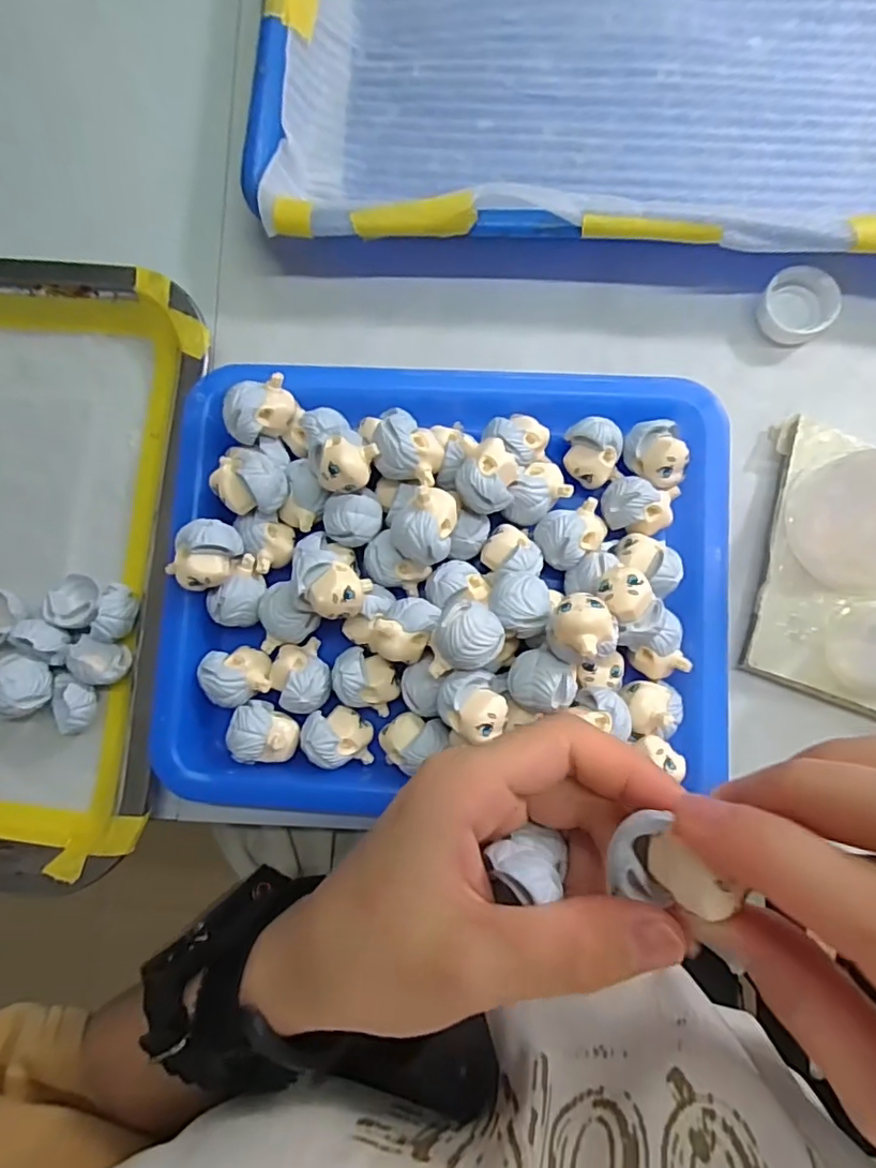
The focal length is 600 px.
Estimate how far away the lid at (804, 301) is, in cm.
26.1
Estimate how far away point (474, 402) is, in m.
0.215
